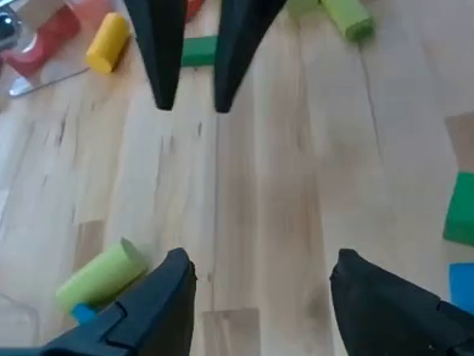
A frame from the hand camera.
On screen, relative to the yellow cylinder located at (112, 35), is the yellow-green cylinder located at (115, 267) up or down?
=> down
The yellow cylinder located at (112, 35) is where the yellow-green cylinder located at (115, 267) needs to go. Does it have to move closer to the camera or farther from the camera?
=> farther
